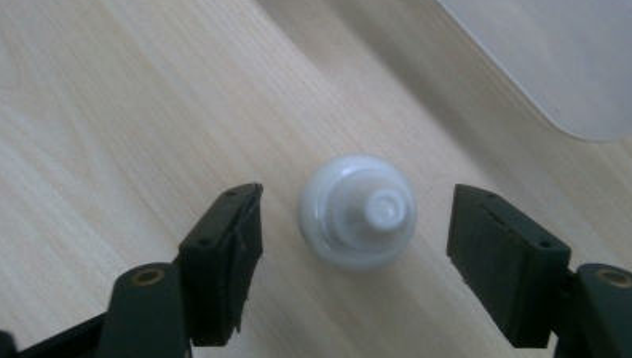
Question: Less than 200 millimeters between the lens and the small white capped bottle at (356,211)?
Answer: Yes

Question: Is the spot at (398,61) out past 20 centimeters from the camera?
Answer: No

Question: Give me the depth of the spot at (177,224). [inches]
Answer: Somewhere near 5.4 inches.

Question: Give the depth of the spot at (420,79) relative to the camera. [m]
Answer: Roughly 0.141 meters from the viewpoint.

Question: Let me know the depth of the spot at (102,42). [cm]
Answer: About 14.2 centimeters.

